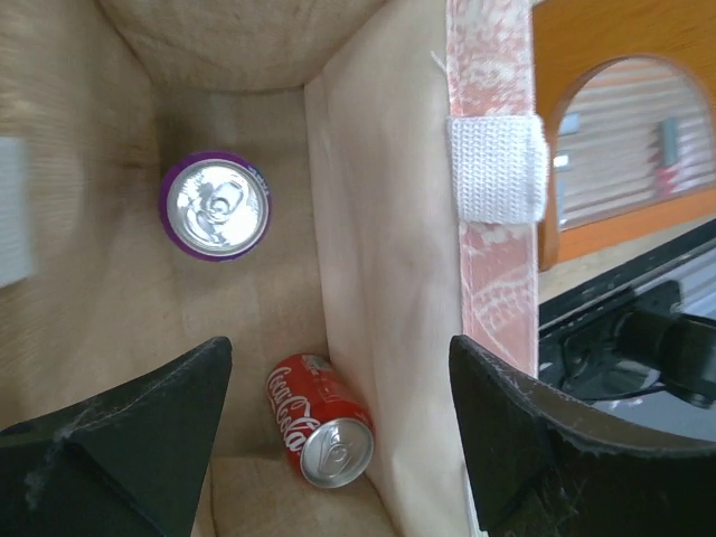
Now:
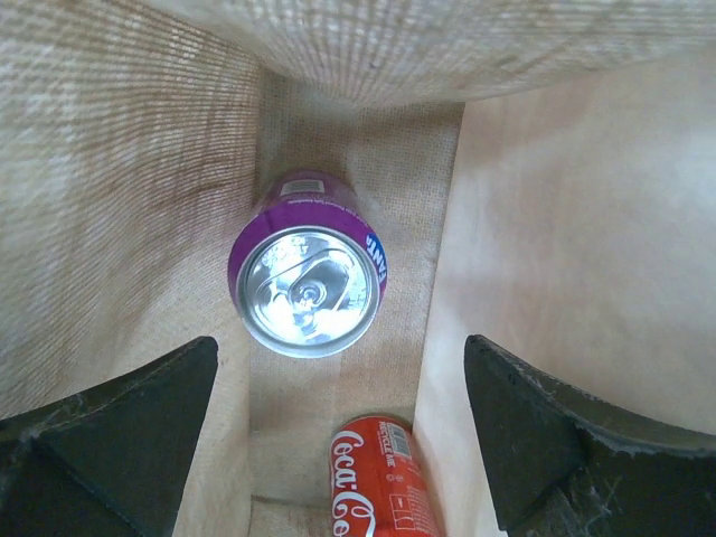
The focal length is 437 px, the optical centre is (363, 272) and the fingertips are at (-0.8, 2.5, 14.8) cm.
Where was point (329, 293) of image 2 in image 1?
[232, 206]
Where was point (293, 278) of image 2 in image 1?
[205, 199]
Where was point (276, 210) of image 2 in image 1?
[184, 156]
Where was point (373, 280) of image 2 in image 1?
[261, 193]
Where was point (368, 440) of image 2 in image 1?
[295, 366]
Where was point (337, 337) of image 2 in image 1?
[245, 240]
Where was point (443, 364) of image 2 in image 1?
[339, 288]
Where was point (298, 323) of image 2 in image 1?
[215, 233]
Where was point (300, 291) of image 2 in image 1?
[213, 208]
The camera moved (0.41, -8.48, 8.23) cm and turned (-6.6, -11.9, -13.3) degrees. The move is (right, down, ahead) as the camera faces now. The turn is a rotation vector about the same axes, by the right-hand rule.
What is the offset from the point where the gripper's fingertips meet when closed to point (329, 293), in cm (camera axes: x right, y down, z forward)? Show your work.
In image 1: (232, 206)
Lens distortion: small
Without the rotation = (232, 206) rotated by (6.6, 11.9, 13.3) degrees = (348, 139)
Shift in y = 139 - 293 = -154 px
Pixels from centre = 139 - 272 = -133 px
Depth = (focal length * move down - pixels from centre * move ahead) / shift = (437 * (-8.48) - (-133) * 8.23) / (-154) = (-3705.76 - (-1094.59)) / (-154) = -2611.17 / (-154) = 17.0 cm
Right of the camera = (x - centre x) * depth / focal length = (329 - 363) * 17.0 / 437 = -1.3 cm
Down from the camera = (y - centre y) * depth / focal length = (293 - 272) * 17.0 / 437 = 0.8 cm
From the fingertips = (right, down, depth) - fingertips = (-1.3, 0.8, 17.0) - (-0.8, 2.5, 14.8) = (-0.5, -1.7, 2.2) cm
Would closing now pinch that exact spot? no
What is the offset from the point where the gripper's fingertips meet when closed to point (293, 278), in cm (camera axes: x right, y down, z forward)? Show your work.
In image 1: (205, 199)
Lens distortion: small
Without the rotation = (205, 199) rotated by (6.6, 11.9, 13.3) degrees = (324, 127)
Shift in y = 127 - 278 = -151 px
Pixels from centre = 127 - 272 = -145 px
Depth = (focal length * move down - pixels from centre * move ahead) / shift = (437 * (-8.48) - (-145) * 8.23) / (-151) = (-3705.76 - (-1193.35)) / (-151) = -2512.41 / (-151) = 16.6 cm
Right of the camera = (x - centre x) * depth / focal length = (293 - 363) * 16.6 / 437 = -2.7 cm
Down from the camera = (y - centre y) * depth / focal length = (278 - 272) * 16.6 / 437 = 0.2 cm
From the fingertips = (right, down, depth) - fingertips = (-2.7, 0.2, 16.6) - (-0.8, 2.5, 14.8) = (-1.9, -2.3, 1.8) cm
Would closing now pinch that exact spot? no
